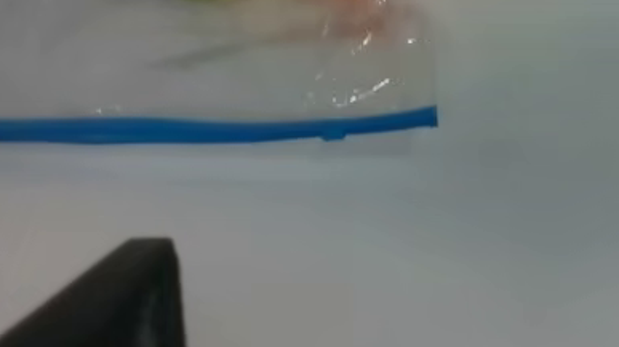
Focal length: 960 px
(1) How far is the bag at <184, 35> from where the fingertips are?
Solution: 17.0 inches
